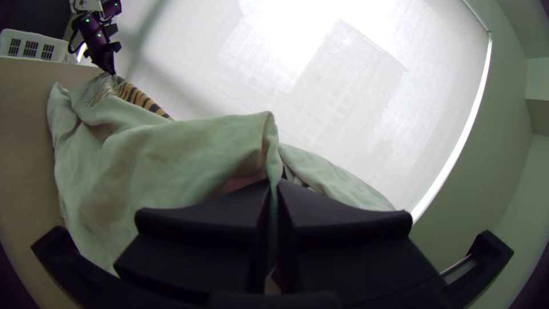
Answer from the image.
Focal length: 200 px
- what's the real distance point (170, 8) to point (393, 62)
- 0.865 meters.
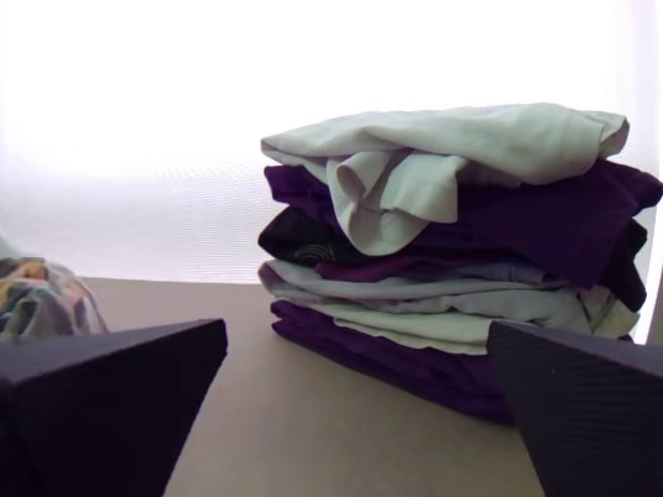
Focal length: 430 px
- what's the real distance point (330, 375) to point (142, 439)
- 0.303 meters.
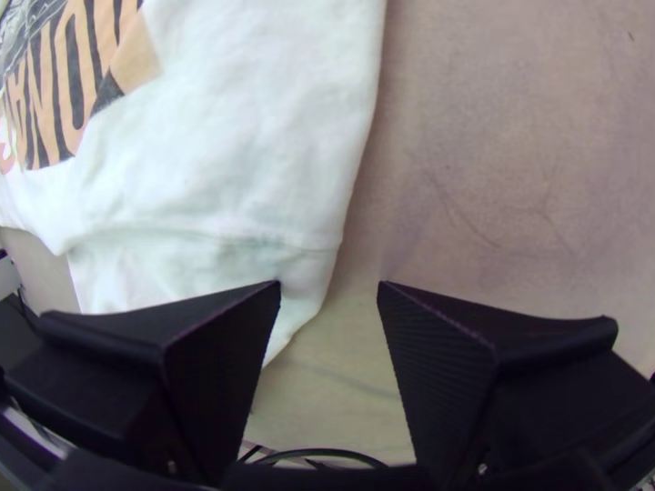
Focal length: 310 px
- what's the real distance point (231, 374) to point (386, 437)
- 0.148 meters.
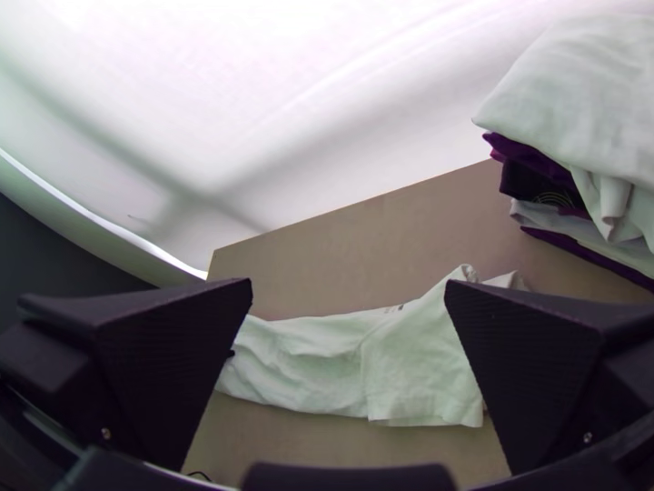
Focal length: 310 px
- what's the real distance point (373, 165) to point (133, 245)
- 1.070 meters.
